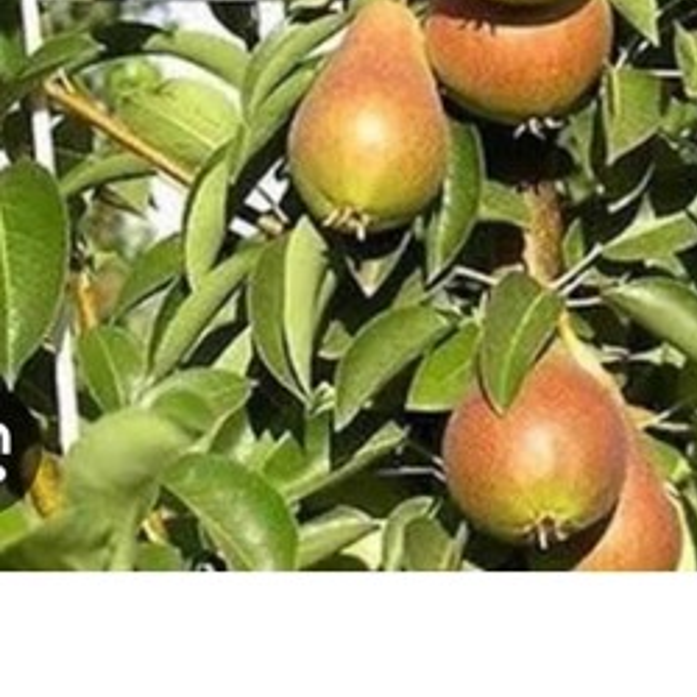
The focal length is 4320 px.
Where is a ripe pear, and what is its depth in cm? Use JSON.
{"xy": [372, 126], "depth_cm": 164.4}
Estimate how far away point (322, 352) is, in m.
1.721
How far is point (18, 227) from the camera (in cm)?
155.6
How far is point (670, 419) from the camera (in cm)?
180.9
